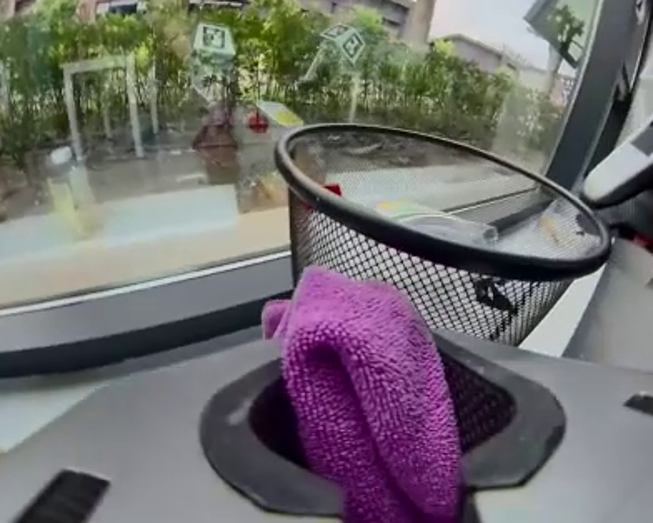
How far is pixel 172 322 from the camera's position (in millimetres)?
295

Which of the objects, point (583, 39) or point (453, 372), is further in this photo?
point (583, 39)

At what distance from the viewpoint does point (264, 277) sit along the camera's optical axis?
0.36 meters

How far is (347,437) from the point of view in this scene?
0.08 m

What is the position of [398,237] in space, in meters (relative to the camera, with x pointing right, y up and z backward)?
(0.030, 0.010, -0.102)

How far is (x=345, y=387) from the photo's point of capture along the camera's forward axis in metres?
0.07

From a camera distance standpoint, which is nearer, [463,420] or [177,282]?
[463,420]

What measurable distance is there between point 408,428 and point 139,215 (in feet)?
1.46

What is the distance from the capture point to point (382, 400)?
2.74 inches

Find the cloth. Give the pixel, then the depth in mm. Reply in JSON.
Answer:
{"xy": [365, 412], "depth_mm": 73}

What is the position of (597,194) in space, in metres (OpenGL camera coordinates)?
(0.171, 0.035, -0.100)

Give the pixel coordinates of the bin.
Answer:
[403,255]

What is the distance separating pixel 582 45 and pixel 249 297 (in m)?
1.13

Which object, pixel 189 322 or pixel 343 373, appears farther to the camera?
pixel 189 322

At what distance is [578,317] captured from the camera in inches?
14.37

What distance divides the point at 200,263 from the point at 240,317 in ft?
0.31

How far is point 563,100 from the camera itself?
0.47 m

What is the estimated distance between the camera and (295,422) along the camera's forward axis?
8.2 cm
